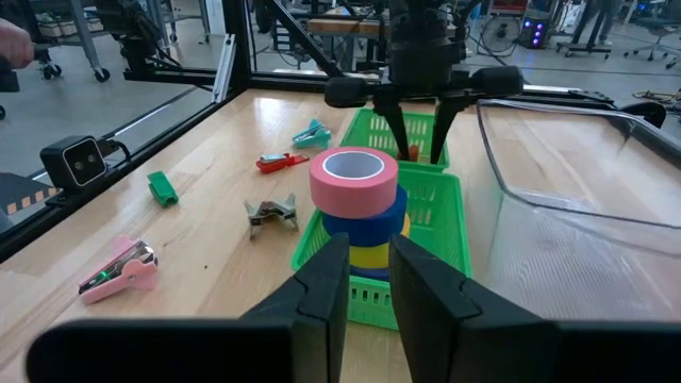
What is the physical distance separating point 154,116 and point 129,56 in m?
2.433

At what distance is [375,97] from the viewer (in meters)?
0.352

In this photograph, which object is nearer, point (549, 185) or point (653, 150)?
point (549, 185)

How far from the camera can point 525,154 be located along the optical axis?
0.491m

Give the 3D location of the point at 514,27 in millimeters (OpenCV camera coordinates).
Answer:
(2346, -2208, 4594)

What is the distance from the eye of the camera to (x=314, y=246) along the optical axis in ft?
0.817

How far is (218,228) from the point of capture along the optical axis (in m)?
0.334

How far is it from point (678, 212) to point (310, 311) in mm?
492

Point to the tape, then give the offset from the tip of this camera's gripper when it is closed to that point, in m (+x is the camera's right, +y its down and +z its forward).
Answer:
(355, 197), offset (-0.001, -0.015, 0.106)

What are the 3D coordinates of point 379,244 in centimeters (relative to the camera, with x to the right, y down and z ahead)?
(2.7, 3.6, 23.6)

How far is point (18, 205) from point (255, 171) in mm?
2102

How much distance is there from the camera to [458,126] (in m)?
0.581

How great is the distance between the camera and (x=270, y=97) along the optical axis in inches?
27.03

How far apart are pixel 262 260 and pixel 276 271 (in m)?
0.019

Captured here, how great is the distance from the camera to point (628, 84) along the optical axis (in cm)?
370.3

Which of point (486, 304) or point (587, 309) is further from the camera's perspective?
point (587, 309)

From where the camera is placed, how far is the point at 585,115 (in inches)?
25.32

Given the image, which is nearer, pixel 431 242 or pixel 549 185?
pixel 431 242
